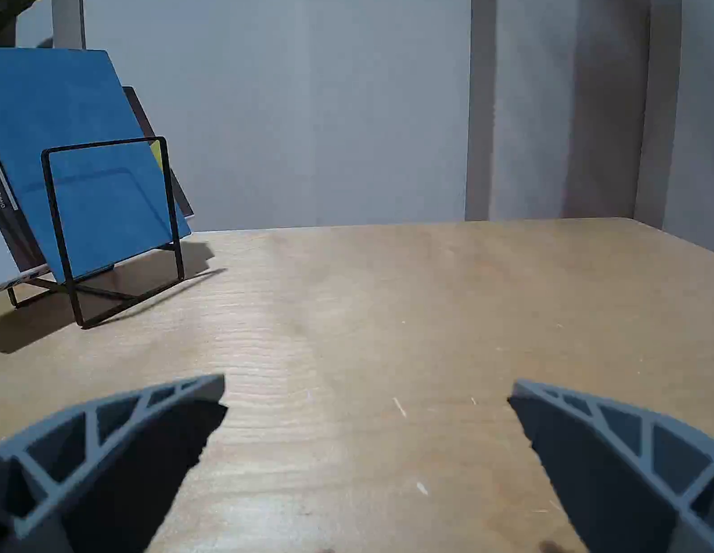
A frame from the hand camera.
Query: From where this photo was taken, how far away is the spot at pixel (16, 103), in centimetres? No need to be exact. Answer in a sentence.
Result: The camera sees the spot at pixel (16, 103) at a depth of 32 centimetres.
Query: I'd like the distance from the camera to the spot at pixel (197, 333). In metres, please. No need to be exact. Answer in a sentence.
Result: The spot at pixel (197, 333) is at a depth of 0.33 metres.
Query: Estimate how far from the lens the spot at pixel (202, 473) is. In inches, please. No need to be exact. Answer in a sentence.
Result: In camera coordinates, the spot at pixel (202, 473) has a depth of 8 inches.
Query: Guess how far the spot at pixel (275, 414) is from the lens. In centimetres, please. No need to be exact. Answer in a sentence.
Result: Along the camera's viewing axis, the spot at pixel (275, 414) is 24 centimetres out.
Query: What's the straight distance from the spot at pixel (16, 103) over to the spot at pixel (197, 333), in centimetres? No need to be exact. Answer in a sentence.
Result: A string stretched from the spot at pixel (16, 103) to the spot at pixel (197, 333) would measure 25 centimetres.
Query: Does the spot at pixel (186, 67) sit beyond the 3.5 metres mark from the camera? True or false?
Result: false
